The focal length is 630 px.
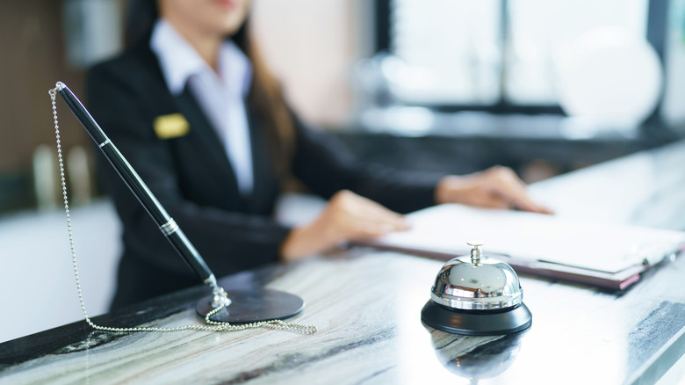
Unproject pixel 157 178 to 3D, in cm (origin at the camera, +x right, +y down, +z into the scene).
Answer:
(-33, -2, 113)

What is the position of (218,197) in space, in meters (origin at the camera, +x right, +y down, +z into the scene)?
(-0.26, 0.01, 1.34)

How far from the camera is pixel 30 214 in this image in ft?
6.48

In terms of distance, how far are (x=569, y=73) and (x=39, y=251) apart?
5.98ft

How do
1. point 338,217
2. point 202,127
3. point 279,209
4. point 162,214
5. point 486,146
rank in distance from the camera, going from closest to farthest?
point 162,214 < point 338,217 < point 202,127 < point 486,146 < point 279,209

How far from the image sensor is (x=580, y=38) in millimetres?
2242

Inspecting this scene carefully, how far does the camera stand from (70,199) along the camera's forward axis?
2148mm

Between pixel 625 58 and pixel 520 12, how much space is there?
2.85 ft

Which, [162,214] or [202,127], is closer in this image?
[162,214]

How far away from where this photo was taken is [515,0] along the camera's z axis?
2.84 metres

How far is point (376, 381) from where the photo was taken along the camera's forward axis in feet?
1.54

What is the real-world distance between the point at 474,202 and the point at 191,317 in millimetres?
687

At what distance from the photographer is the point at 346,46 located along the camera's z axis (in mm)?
3297

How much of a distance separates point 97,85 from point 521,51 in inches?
82.6

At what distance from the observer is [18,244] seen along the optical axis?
6.27 feet

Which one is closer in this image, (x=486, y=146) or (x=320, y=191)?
(x=320, y=191)

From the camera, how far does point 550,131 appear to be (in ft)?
7.50

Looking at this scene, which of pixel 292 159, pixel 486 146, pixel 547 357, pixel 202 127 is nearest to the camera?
pixel 547 357

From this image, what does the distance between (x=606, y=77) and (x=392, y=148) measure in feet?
2.84

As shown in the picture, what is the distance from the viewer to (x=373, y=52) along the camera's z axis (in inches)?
133

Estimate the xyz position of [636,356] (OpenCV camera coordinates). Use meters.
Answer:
(0.24, 0.13, 0.51)

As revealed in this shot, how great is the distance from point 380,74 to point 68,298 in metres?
1.73

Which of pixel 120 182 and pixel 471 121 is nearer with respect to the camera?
pixel 120 182
